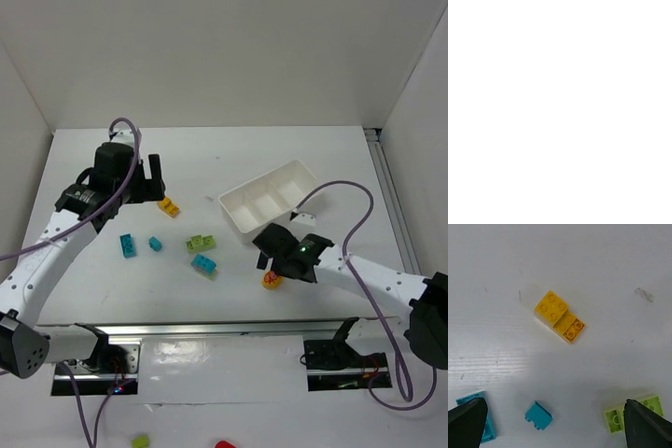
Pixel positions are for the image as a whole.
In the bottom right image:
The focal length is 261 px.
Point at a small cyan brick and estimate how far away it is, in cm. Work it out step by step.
Pixel: (538, 416)
Edges: (529, 408), (548, 425)
Apparent size = √((548 − 529)² + (425 − 408)²) = 25 px
Actual size ≈ 3.2 cm
Depth = focal length × actual size ÷ apparent size = 261 × 3.2 ÷ 25 = 33.4 cm
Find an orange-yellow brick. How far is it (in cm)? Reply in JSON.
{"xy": [560, 316], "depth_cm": 31.7}
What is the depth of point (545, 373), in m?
0.357
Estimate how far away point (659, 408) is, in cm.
35.3
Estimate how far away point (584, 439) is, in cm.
36.5
